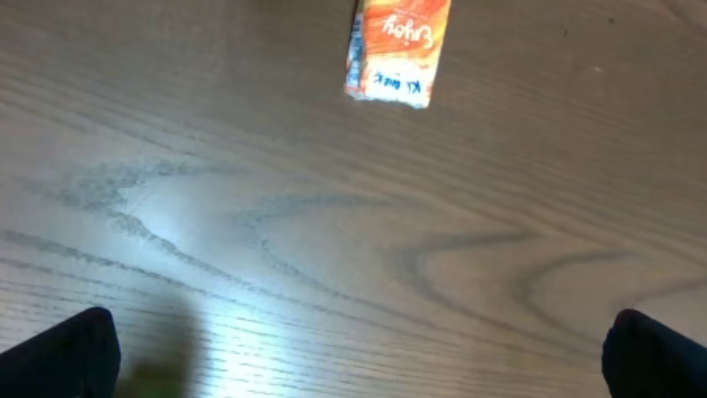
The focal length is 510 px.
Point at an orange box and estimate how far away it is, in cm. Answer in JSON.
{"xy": [403, 13], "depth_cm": 29.7}
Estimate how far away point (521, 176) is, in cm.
36.9
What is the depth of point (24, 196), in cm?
30.0
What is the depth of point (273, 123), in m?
0.324
